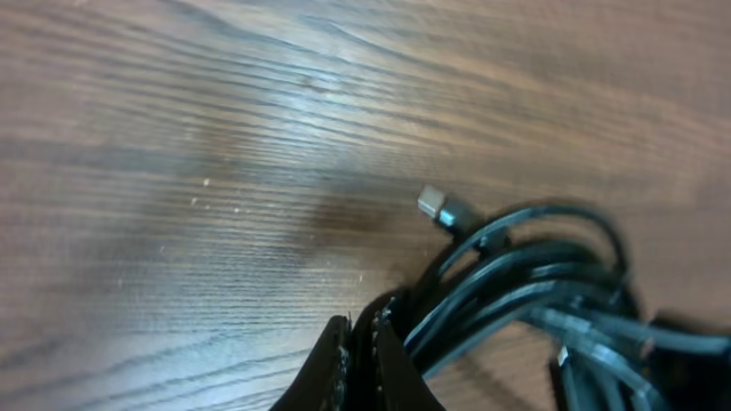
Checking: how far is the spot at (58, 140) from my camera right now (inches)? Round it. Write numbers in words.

six inches

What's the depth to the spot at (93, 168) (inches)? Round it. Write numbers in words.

six inches

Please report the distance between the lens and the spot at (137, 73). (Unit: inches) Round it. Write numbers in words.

six inches

